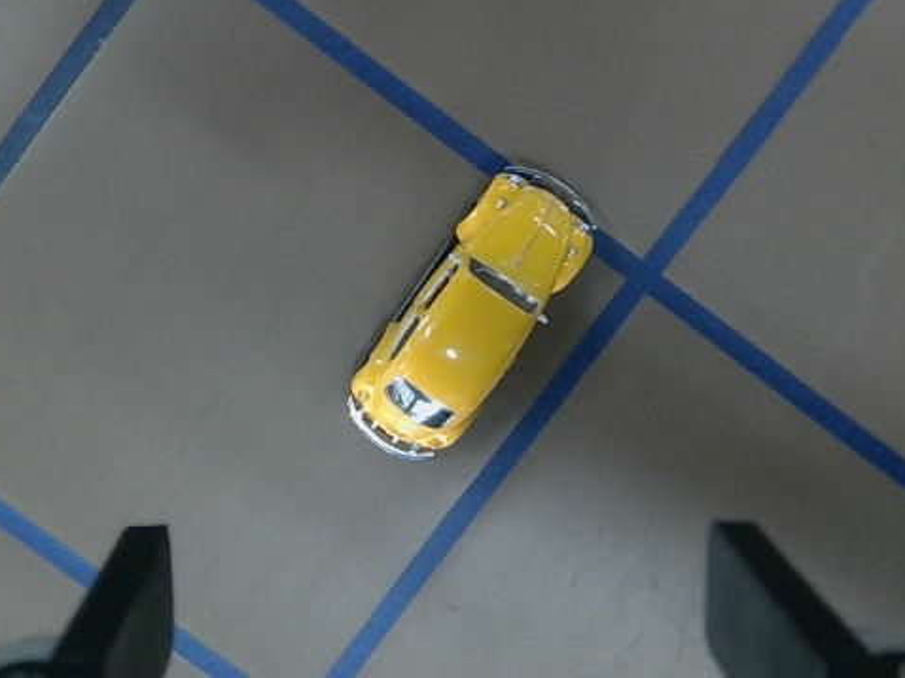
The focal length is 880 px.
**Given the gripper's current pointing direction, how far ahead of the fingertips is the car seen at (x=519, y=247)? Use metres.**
0.176

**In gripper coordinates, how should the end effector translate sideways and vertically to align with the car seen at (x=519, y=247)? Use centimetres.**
4.2 to the right / 3.2 up

